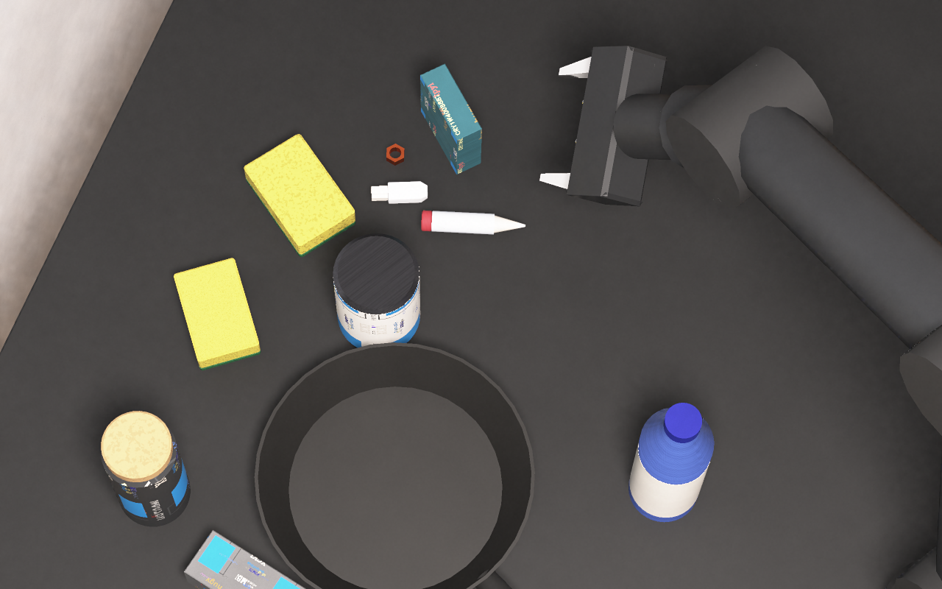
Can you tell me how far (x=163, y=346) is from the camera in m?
2.255

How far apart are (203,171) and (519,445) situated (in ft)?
1.295

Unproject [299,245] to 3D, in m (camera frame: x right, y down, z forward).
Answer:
(-0.153, -0.044, 2.259)

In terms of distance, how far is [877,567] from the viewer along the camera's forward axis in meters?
2.191

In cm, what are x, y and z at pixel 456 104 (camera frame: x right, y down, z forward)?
(-1.3, -16.9, 225.4)

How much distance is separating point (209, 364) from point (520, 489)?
0.299 metres

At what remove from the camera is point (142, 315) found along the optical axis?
2.265 m

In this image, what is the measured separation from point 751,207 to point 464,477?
0.366m

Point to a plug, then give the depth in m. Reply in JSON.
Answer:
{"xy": [400, 192], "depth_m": 2.296}

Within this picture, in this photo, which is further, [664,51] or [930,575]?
[664,51]

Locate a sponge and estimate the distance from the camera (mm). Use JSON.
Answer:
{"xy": [299, 195], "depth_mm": 2274}

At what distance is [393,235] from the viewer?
7.527 ft

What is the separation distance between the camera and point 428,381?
223.1 cm

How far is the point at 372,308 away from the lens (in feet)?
7.063

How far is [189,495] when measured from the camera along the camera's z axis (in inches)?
86.50

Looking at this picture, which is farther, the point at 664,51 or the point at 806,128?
the point at 664,51

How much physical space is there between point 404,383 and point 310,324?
0.338ft

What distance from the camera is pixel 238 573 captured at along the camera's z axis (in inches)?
84.45
